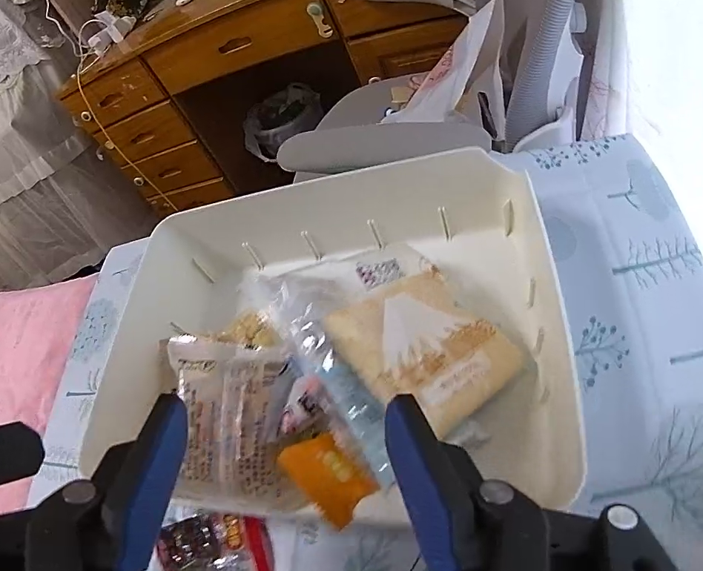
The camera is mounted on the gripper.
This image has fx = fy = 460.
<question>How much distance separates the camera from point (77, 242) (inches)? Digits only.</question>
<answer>56.5</answer>
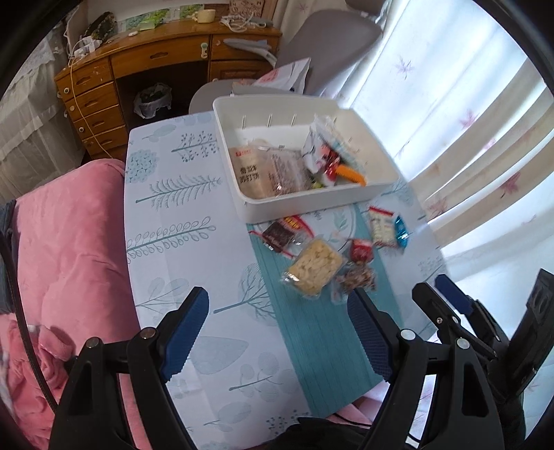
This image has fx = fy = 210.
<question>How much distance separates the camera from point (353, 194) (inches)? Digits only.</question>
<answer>13.9</answer>
